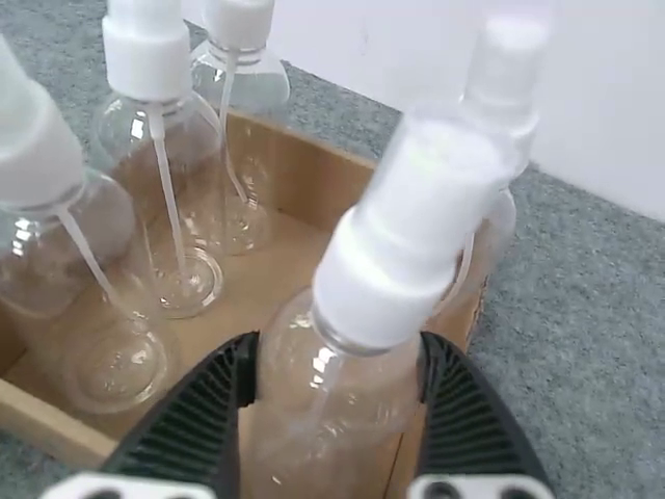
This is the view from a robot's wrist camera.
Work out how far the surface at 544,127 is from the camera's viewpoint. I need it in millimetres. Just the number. 327
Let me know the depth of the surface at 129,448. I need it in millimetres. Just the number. 82
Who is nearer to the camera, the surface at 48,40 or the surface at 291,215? surface at 291,215
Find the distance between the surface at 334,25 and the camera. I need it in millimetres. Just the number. 337
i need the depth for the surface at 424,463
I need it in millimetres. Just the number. 84
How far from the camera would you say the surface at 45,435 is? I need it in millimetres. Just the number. 137
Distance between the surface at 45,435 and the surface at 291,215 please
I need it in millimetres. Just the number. 149
